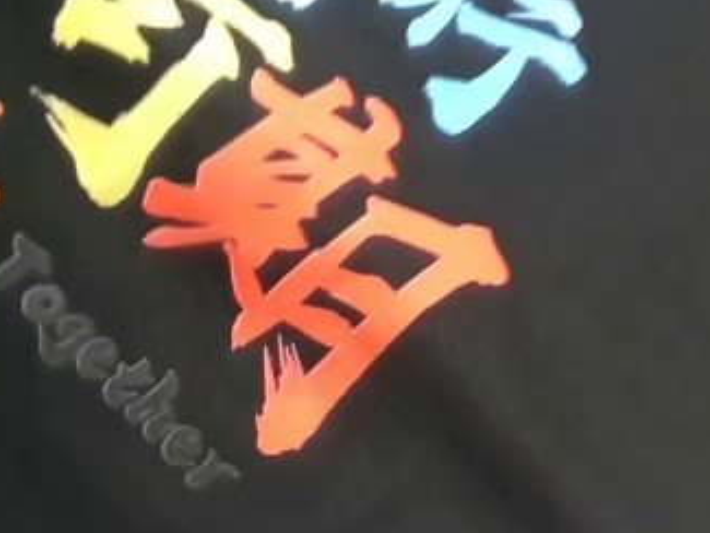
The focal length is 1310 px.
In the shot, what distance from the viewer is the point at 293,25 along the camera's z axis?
0.288 meters

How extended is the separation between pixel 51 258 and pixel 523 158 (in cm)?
10.3

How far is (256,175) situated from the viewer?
0.931 feet

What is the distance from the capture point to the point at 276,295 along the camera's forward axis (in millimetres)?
283

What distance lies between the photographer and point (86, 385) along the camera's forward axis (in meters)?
0.285

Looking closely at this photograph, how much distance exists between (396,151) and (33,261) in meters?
0.080

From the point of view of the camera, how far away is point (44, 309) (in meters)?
0.286

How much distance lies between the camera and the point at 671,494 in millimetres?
280

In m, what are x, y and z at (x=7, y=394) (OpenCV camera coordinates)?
(-0.073, 0.027, 0.285)

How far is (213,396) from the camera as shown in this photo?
0.930ft

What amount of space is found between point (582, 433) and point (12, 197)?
5.18 inches

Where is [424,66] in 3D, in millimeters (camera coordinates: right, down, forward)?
(15, -43, 288)

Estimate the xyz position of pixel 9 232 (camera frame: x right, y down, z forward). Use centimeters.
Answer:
(-7.3, -0.7, 28.8)

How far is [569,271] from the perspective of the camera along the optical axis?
28.5cm

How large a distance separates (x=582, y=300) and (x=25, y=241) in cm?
12.0

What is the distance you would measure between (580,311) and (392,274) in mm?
42

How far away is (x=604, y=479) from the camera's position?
280 millimetres

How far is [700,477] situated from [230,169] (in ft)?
0.397
